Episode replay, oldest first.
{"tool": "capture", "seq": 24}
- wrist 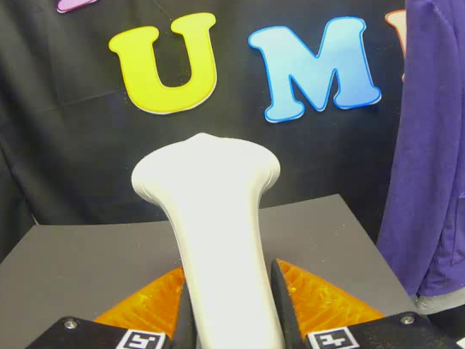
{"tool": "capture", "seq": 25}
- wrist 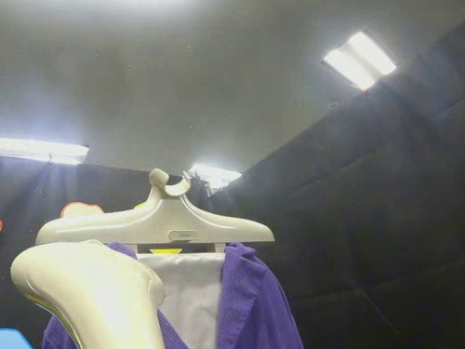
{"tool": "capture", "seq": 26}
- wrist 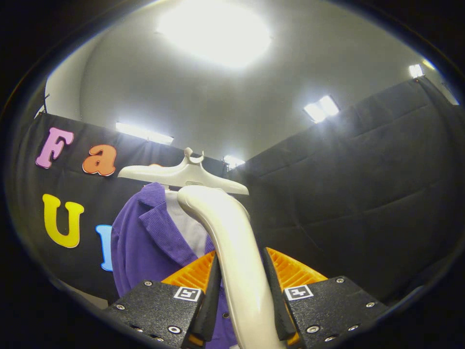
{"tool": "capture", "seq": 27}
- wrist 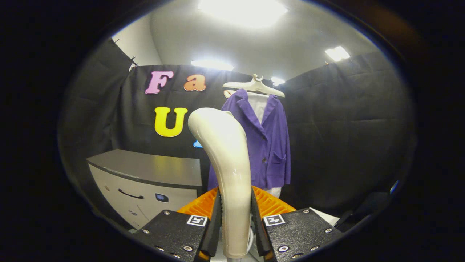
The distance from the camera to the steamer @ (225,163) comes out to 4.8 inches.
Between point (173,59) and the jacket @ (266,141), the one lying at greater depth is point (173,59).
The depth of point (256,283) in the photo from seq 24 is 4.5 inches.
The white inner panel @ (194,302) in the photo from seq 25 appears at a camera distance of 13.5 inches.
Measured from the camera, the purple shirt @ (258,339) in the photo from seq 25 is 13.3 inches away.
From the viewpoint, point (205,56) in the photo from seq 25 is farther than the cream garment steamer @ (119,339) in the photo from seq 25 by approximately 78.7 inches.
